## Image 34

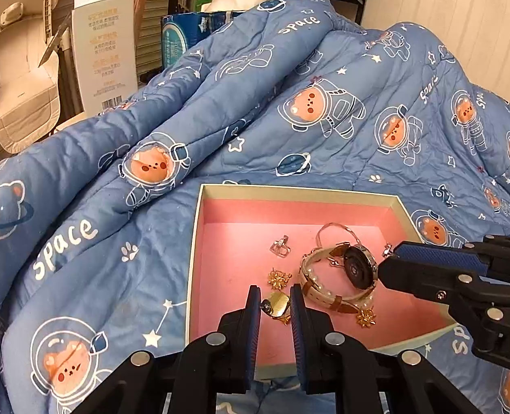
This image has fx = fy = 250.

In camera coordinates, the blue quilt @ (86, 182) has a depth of 195 millimetres.
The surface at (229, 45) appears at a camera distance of 325 millimetres.
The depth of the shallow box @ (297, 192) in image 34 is 223 millimetres.
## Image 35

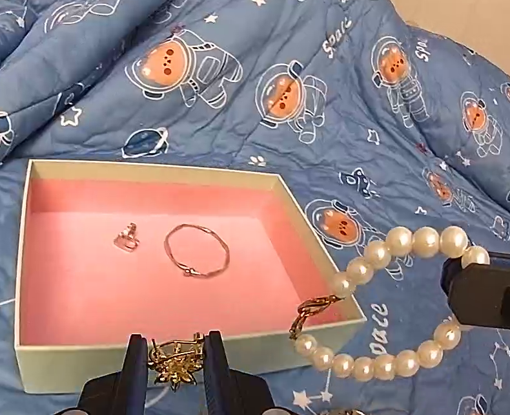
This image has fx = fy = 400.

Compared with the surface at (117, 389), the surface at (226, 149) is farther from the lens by 333 millimetres.
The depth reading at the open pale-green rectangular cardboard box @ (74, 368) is 160 millimetres.
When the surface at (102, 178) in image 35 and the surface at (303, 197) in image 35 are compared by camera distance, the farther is the surface at (303, 197) in image 35.
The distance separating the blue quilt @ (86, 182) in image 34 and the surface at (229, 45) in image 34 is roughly 283 millimetres.
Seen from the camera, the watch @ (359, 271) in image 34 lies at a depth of 188 millimetres.
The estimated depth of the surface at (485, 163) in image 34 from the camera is 348 millimetres.
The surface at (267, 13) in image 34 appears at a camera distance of 326 millimetres.
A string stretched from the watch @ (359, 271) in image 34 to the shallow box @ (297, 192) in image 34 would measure 89 millimetres.
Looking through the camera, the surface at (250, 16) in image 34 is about 325 millimetres away.
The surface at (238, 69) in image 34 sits 265 millimetres from the camera.
